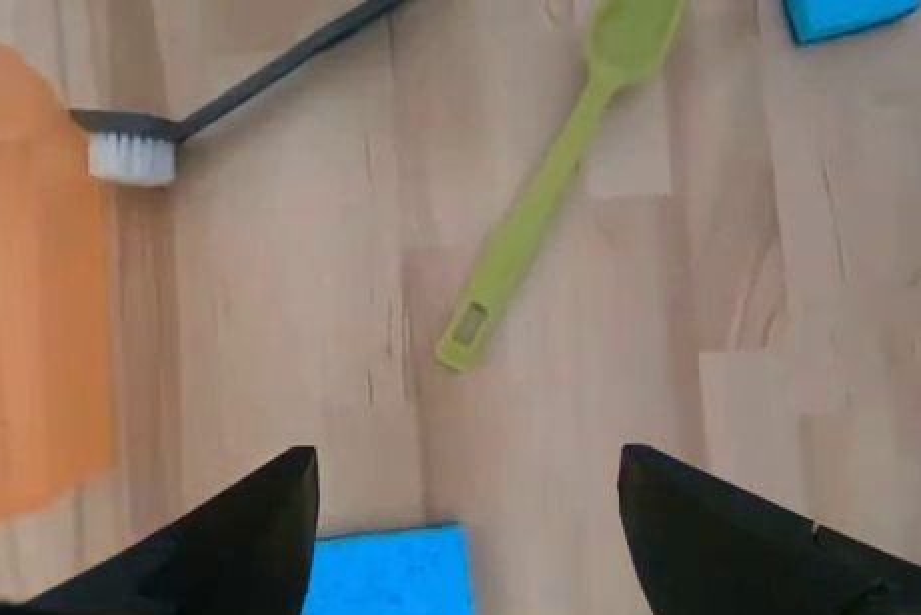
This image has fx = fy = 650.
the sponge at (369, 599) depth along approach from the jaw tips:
14.1 cm
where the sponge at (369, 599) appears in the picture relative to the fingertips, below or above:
below
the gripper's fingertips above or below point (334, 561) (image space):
above
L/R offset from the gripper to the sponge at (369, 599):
3.2 cm left
